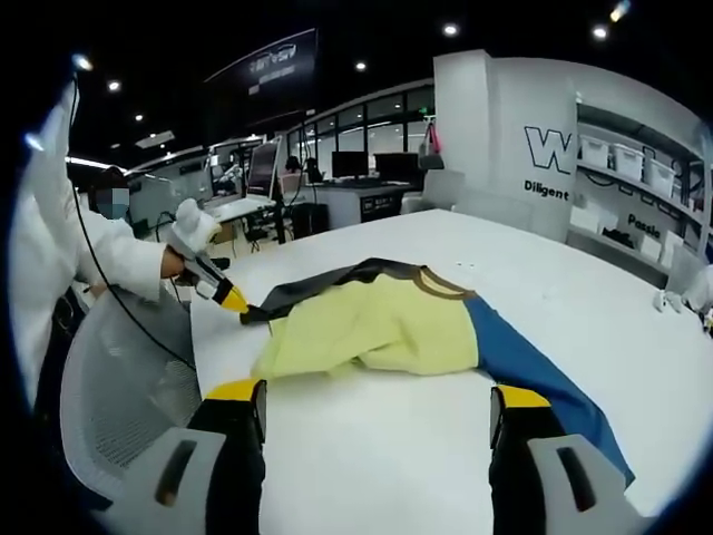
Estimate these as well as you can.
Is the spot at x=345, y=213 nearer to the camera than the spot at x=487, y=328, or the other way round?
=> The spot at x=487, y=328.
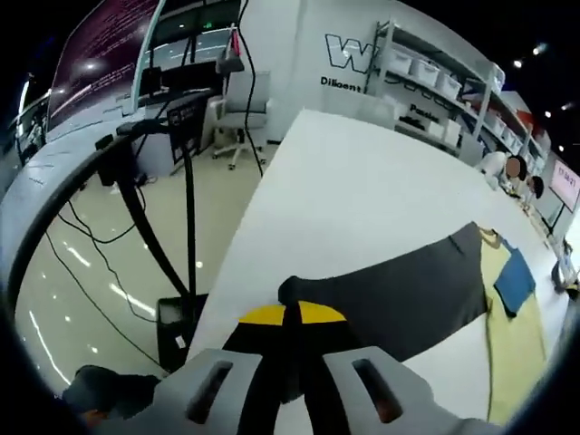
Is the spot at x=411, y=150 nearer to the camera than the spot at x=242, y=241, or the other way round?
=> The spot at x=242, y=241.
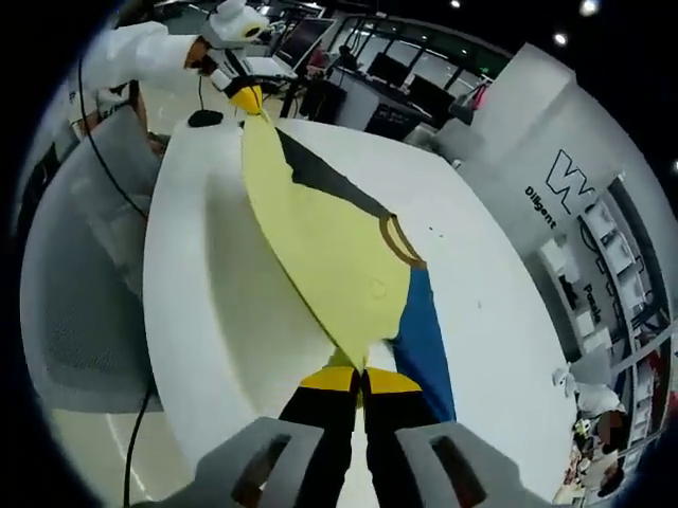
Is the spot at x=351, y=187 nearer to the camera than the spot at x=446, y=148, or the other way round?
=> The spot at x=351, y=187.
